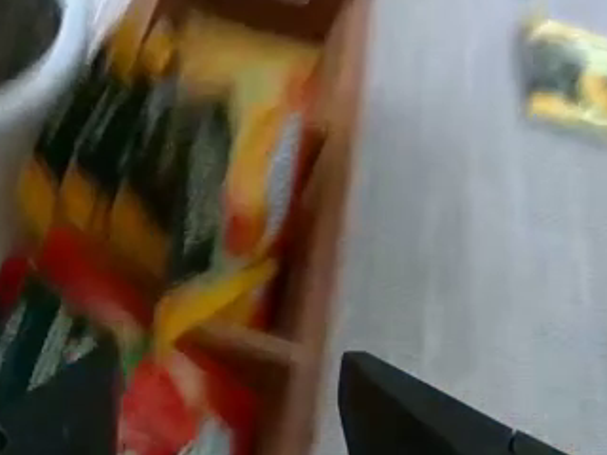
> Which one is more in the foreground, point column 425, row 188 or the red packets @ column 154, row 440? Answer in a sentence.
Of point column 425, row 188 and the red packets @ column 154, row 440, the shallower in depth is the red packets @ column 154, row 440.
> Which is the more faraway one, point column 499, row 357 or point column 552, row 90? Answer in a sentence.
When point column 499, row 357 and point column 552, row 90 are compared by camera distance, the farther is point column 552, row 90.
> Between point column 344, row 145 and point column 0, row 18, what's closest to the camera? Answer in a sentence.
In this photo, of point column 344, row 145 and point column 0, row 18, the one closer to the camera is point column 0, row 18.
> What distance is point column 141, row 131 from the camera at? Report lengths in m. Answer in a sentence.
The camera sees point column 141, row 131 at a depth of 0.149 m.
